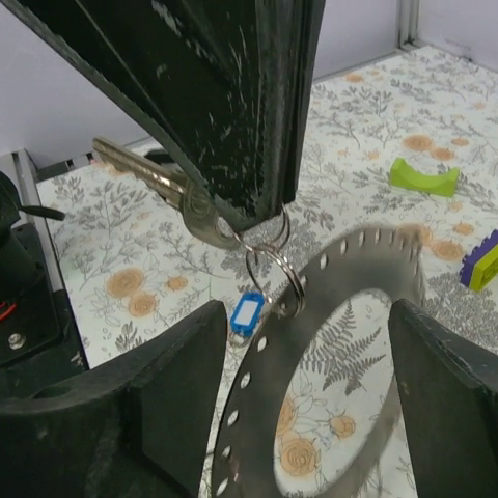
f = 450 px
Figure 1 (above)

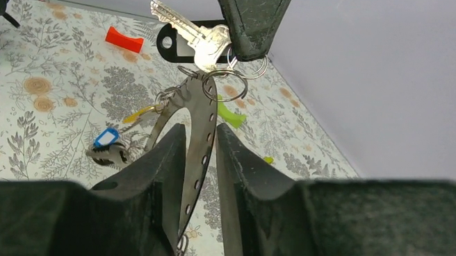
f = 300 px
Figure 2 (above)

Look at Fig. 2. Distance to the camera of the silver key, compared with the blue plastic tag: closer.
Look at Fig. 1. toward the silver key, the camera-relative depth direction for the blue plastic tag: closer
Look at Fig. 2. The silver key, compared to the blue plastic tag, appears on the right side in the image.
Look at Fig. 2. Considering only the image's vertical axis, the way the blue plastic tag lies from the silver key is down.
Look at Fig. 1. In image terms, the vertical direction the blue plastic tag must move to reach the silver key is up.
